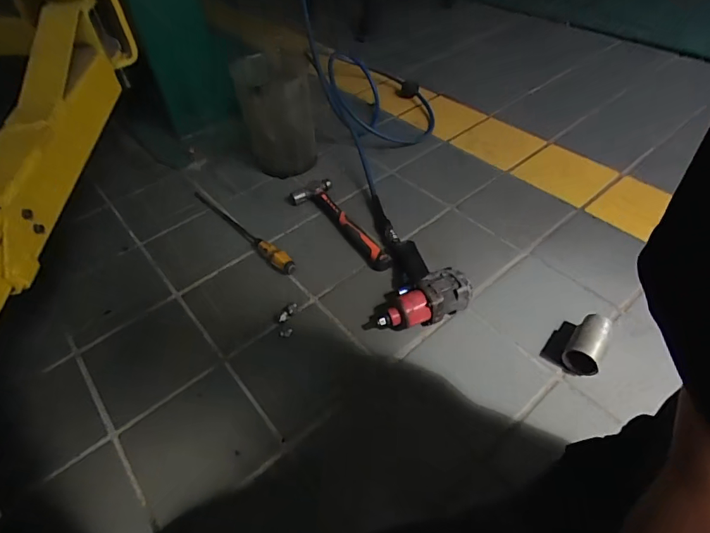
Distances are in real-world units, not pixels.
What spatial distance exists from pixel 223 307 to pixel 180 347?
0.125 meters

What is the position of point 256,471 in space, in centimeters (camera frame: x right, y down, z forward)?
(-15.1, 31.5, 65.6)

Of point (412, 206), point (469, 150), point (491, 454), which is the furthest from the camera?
point (469, 150)

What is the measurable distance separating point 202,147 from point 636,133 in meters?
1.301

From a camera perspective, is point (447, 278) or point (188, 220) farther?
point (188, 220)

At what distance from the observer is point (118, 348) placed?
0.774m

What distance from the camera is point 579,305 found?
0.806m

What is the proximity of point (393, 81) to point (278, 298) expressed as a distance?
3.097 feet

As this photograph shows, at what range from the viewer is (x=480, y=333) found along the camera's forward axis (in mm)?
785

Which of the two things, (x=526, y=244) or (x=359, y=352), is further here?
(x=526, y=244)

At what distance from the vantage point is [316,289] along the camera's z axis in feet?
2.945

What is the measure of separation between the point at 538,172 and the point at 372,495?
2.811 ft

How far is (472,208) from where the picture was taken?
39.73 inches

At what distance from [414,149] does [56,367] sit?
960mm

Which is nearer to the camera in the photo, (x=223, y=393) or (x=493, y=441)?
(x=493, y=441)

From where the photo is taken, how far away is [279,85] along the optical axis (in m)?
1.017

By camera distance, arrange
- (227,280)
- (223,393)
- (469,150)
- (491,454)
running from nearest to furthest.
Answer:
(491,454) < (223,393) < (227,280) < (469,150)

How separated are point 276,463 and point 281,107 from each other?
0.815 metres

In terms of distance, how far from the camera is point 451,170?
1.145m

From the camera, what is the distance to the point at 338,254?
3.047 ft

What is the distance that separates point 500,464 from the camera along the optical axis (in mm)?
634

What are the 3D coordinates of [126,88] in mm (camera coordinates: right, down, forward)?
(-612, -476, 1140)

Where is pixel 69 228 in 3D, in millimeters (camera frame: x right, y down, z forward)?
(-663, -88, 993)
